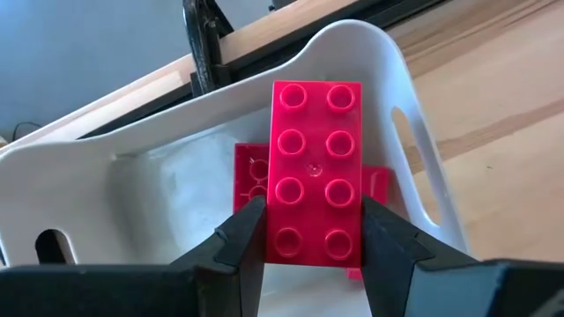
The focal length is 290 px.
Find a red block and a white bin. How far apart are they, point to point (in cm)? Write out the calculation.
Red block: pixel (314, 170), depth ≈ 9.5 cm
White bin: pixel (128, 188), depth ≈ 20.7 cm
Offset in the image plane ≈ 12.5 cm
Depth offset = 20.7 − 9.5 = 11.2 cm
Total distance = √(offset in the image plane² + depth offset²) = √(12.5² + 11.2²) = 16.8 cm
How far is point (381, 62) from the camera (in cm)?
12.1
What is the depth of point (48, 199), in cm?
15.6
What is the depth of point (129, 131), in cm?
15.8
